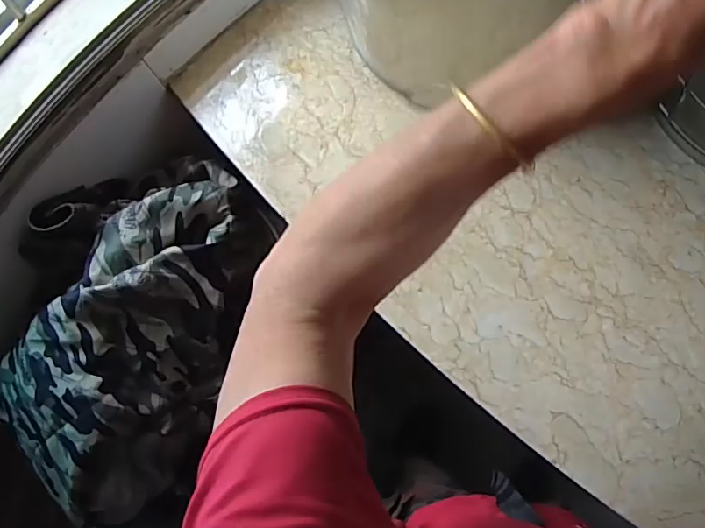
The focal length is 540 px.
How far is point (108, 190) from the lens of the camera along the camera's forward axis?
0.703 meters

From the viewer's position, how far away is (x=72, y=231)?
2.168 ft

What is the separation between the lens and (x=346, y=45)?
63.9cm

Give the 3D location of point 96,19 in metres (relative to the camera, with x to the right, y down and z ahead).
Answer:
(-0.403, -0.333, 0.687)

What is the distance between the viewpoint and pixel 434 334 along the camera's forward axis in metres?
0.525

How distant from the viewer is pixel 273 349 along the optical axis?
0.256 meters

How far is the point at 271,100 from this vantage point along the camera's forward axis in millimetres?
644

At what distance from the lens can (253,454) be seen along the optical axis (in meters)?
0.221

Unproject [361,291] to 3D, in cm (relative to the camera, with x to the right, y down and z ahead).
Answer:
(0.4, 1.4, 27.4)

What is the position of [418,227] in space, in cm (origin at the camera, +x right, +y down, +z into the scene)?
(3.2, -1.7, 26.1)

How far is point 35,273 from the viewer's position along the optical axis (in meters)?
0.697

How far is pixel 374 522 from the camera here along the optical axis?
24.1 centimetres
